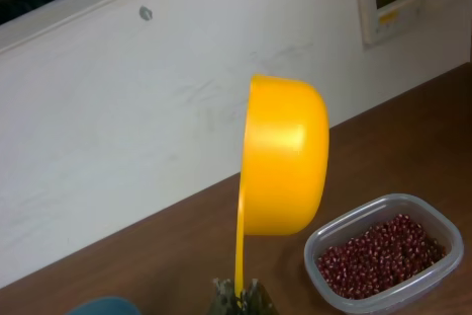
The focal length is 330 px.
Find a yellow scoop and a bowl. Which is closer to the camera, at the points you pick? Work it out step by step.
Yellow scoop: pixel (287, 130), depth ≈ 9.6 cm
Bowl: pixel (366, 309), depth ≈ 32.4 cm
Depths: 9.6 < 32.4
Answer: yellow scoop
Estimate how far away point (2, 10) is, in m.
0.52
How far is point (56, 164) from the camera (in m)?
0.57
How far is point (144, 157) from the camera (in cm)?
61.0
